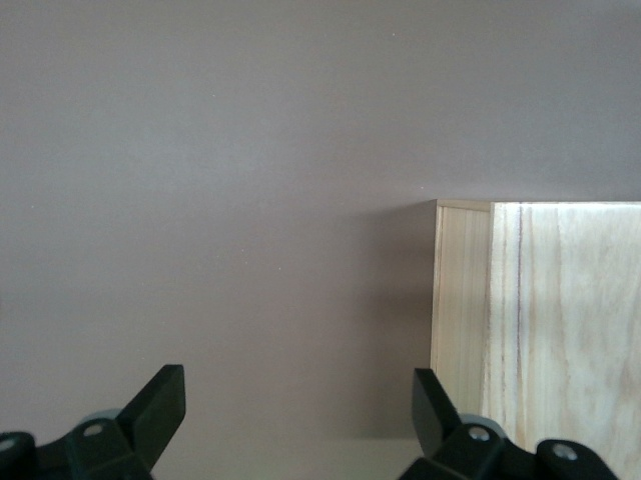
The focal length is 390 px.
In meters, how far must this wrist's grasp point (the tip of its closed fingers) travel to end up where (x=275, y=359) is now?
0.499

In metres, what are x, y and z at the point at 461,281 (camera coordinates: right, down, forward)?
(0.181, 0.049, 0.509)

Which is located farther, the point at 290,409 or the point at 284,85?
the point at 290,409

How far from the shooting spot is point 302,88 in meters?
0.589

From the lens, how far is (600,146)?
0.602 metres

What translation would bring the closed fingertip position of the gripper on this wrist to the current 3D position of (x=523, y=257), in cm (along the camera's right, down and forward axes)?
(22.2, -4.8, 24.5)

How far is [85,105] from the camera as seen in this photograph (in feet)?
1.940

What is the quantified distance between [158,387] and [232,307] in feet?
1.664

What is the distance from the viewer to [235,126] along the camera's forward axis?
596 mm

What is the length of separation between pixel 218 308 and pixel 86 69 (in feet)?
1.376

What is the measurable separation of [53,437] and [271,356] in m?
0.401

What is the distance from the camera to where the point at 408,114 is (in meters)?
0.594

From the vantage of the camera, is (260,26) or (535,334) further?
(260,26)

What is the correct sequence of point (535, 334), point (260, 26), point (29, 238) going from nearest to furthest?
point (535, 334) < point (260, 26) < point (29, 238)

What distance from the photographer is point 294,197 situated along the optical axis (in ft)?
2.000

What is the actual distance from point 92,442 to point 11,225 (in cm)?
67.9

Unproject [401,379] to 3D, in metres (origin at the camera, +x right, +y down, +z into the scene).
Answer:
(0.129, 0.226, 0.646)

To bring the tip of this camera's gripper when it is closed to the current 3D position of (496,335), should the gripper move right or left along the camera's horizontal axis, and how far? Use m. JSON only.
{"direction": "right", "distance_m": 0.198}

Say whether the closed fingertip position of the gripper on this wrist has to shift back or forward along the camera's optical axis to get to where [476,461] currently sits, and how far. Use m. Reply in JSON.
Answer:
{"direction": "back", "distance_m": 0.069}

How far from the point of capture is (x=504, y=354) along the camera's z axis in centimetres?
42.3

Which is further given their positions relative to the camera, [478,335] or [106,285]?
[106,285]

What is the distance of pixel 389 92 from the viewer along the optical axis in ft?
1.936

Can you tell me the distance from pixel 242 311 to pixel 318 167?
26.2 centimetres

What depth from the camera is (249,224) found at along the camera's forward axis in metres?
0.615

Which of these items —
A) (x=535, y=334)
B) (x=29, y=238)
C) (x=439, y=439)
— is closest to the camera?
(x=439, y=439)

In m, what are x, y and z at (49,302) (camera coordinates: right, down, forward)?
(-0.448, 0.095, 0.629)

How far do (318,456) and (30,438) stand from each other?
0.640m
